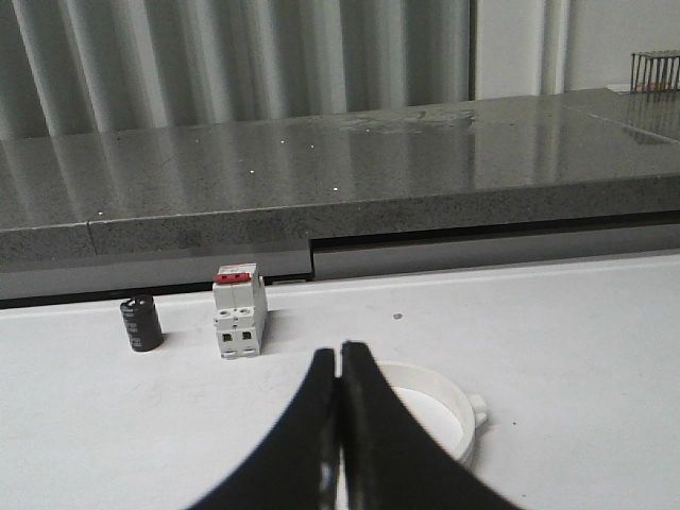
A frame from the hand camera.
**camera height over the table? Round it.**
approximately 27 cm

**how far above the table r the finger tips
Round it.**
approximately 20 cm

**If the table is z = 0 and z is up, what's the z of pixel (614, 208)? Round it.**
approximately 6 cm

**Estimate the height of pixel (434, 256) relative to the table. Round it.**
approximately 2 cm

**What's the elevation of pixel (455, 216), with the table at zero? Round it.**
approximately 7 cm

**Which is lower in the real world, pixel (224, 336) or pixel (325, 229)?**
pixel (224, 336)

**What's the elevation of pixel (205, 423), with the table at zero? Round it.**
approximately 0 cm

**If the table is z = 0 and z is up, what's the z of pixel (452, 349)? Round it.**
approximately 0 cm

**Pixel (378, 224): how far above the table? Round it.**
approximately 7 cm

